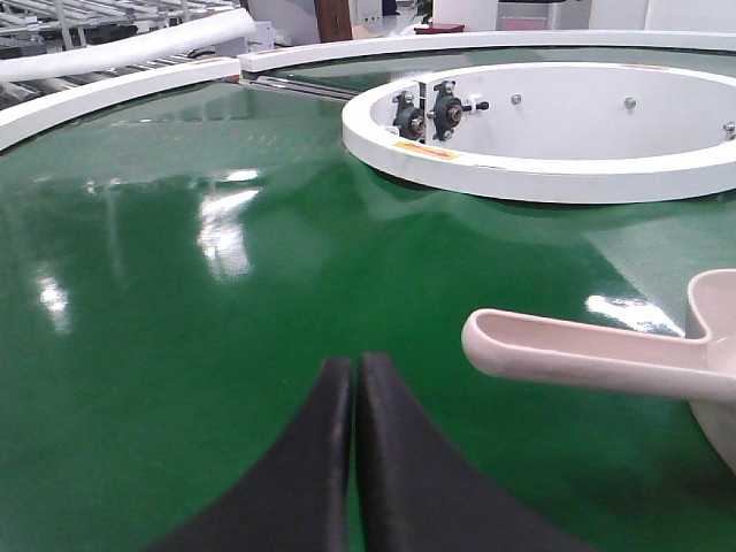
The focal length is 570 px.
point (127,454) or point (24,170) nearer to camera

Point (127,454)

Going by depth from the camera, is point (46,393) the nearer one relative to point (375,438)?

No

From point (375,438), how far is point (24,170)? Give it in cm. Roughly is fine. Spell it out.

Eighty-one centimetres

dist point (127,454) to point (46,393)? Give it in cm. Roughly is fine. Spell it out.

Eight centimetres

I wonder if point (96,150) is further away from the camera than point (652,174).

Yes

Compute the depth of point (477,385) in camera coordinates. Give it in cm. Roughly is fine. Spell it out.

Thirty-four centimetres

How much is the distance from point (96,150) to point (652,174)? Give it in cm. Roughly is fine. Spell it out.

Seventy-two centimetres

